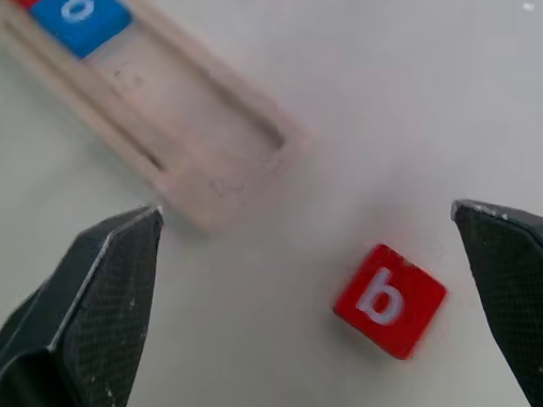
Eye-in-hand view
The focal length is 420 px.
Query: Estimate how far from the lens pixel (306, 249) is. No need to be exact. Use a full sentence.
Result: From where the picture was taken, pixel (306, 249) is about 6 inches away.
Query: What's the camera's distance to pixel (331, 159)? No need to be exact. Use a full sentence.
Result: The distance between the camera and pixel (331, 159) comes out to 7 inches.
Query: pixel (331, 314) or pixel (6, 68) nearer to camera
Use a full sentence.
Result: Between pixel (331, 314) and pixel (6, 68), the one more in the foreground is pixel (331, 314).
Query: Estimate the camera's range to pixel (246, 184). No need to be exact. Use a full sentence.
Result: In camera coordinates, pixel (246, 184) has a depth of 6 inches.
